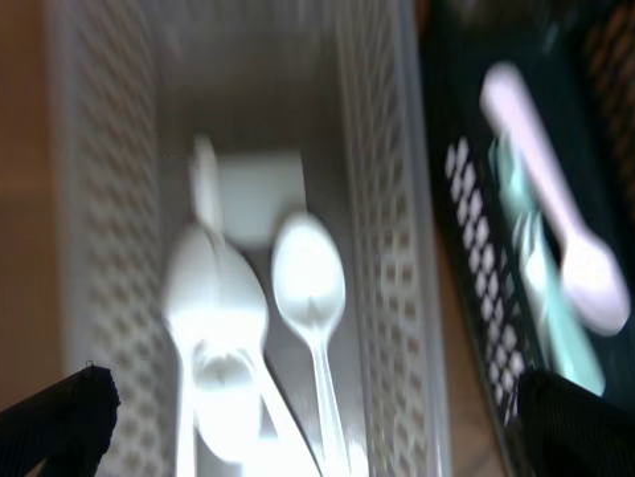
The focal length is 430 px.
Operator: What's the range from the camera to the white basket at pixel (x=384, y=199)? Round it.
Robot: About 10 in.
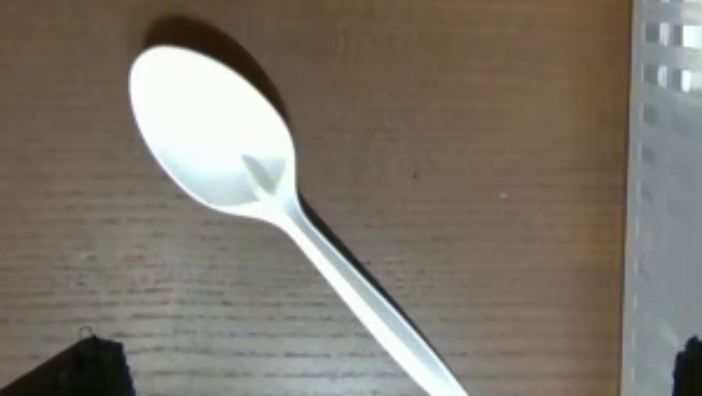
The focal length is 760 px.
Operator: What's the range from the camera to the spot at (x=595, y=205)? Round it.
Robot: About 11 in.
